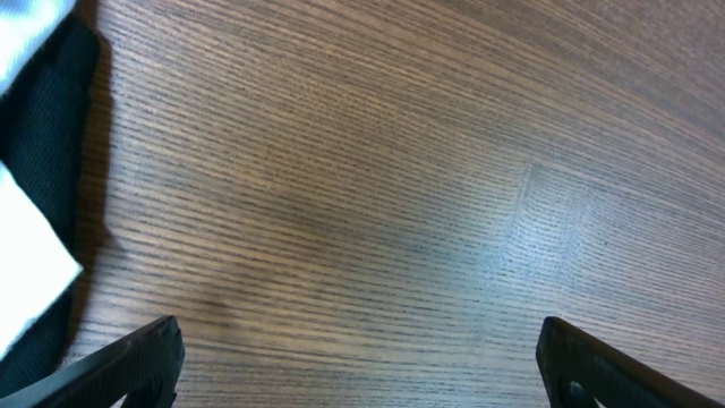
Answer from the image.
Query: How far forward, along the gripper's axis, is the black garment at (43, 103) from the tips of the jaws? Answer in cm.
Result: Still 2.0 cm.
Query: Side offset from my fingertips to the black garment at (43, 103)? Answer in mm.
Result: Probably 77 mm to the left.
